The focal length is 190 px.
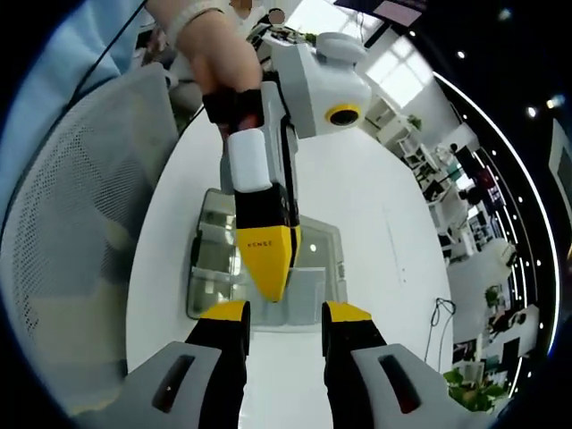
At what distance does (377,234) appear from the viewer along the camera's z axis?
18.35 inches

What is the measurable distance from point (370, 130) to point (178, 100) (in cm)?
376.5

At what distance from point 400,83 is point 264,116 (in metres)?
5.362

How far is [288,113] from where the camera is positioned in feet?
0.404

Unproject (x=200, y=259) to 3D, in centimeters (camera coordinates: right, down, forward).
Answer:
(-11.4, 5.4, 23.0)

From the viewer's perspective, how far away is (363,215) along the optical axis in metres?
0.467

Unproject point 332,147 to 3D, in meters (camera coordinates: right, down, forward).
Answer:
(0.143, -0.226, 0.554)

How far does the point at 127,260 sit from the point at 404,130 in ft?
12.998

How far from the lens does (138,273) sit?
0.582 ft

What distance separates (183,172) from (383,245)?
49.2 centimetres

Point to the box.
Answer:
(211,268)

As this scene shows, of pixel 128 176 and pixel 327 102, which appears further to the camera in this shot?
pixel 128 176

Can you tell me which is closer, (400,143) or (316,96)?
(316,96)

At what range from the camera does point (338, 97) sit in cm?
10.4

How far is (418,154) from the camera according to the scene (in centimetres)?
269.7

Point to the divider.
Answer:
(308, 295)

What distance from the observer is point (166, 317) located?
0.571 feet

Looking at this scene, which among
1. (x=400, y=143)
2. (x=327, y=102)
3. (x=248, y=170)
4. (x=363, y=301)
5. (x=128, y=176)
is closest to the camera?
(x=248, y=170)

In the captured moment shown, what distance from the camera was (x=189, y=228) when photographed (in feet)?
0.793
